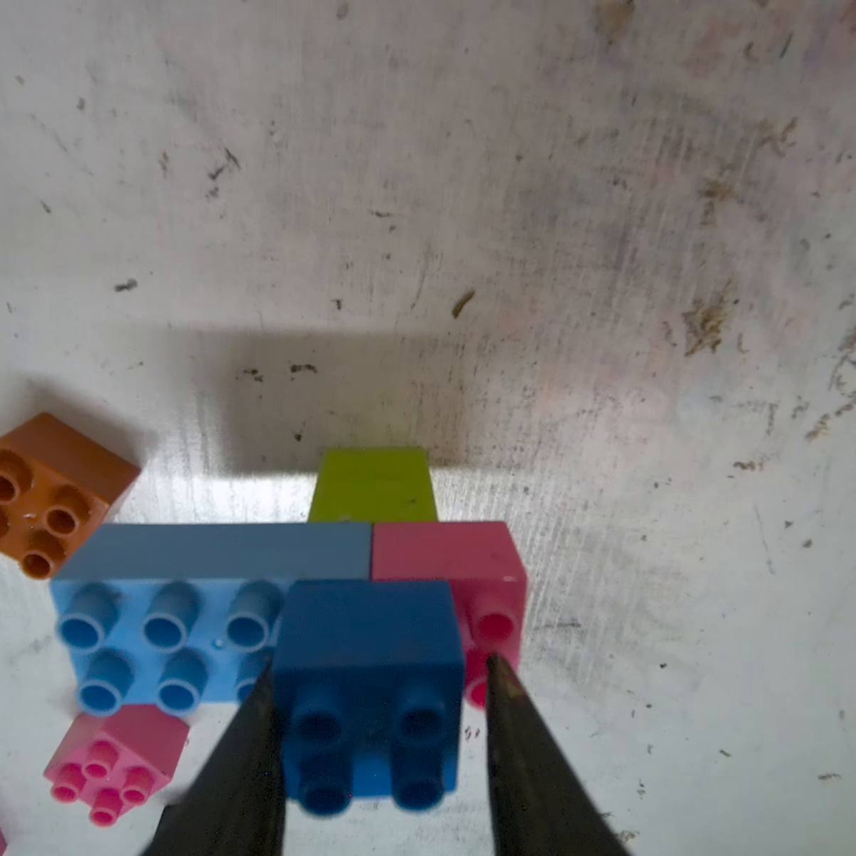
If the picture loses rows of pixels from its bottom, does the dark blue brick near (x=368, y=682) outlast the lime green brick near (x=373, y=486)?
No
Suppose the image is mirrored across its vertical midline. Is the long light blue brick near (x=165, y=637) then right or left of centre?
Right
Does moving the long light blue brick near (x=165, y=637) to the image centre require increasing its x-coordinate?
Yes
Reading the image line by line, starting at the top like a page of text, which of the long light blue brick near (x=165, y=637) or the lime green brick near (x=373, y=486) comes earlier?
The lime green brick
